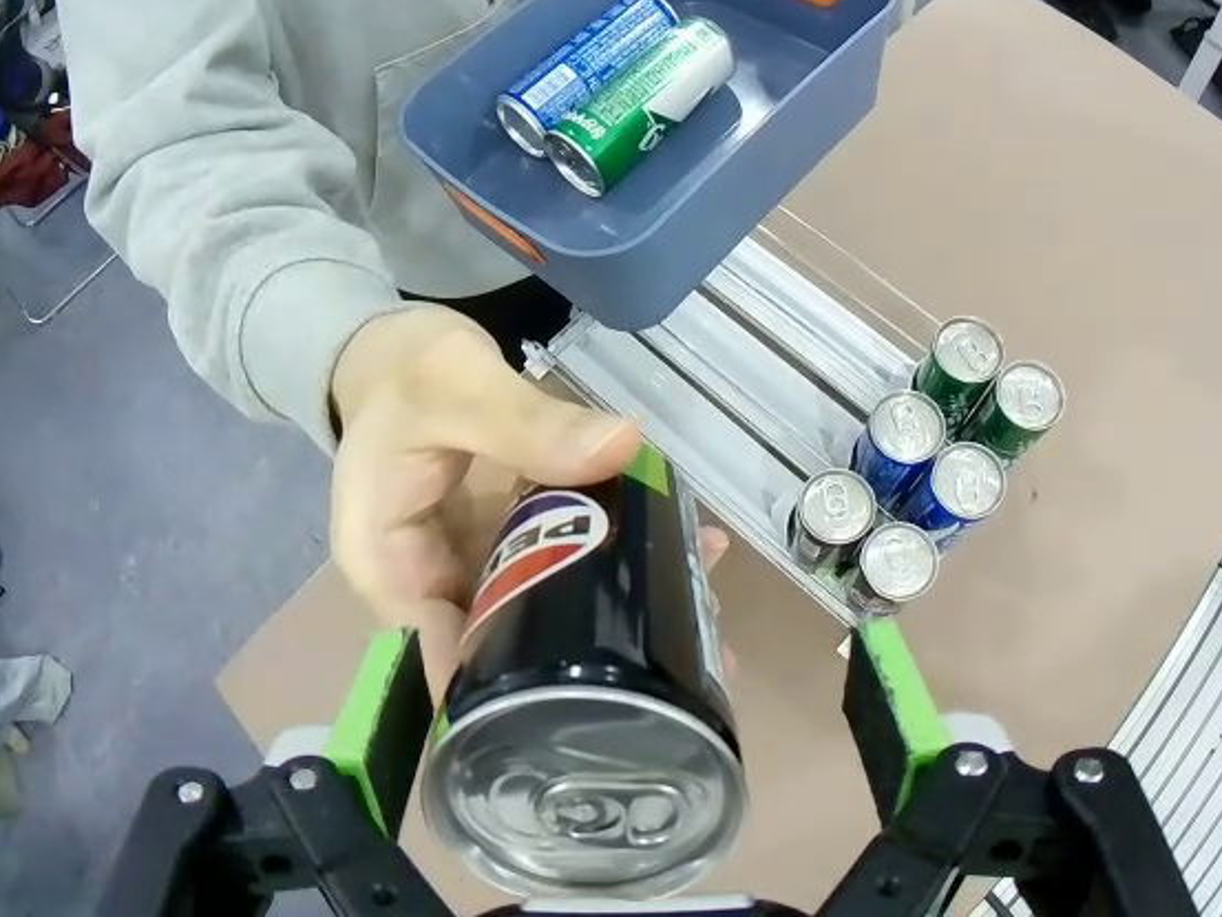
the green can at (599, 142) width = 5 centimetres
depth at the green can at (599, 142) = 45 centimetres
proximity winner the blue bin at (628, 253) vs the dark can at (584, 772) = the dark can
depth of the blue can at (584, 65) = 47 centimetres
